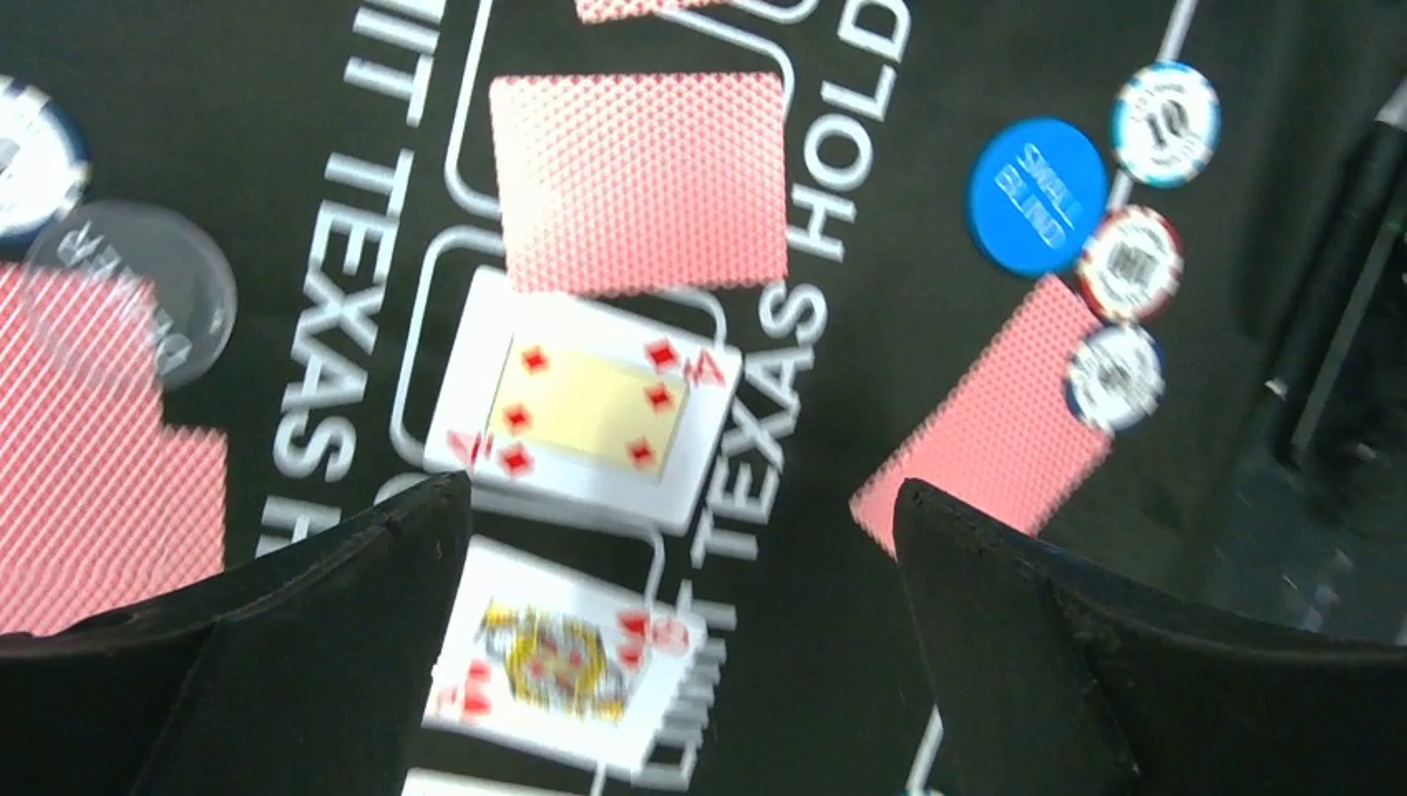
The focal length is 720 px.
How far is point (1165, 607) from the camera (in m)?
0.08
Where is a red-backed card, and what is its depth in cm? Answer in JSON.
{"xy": [642, 165], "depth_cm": 21.8}
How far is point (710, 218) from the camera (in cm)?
22.4
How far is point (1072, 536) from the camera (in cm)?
27.4
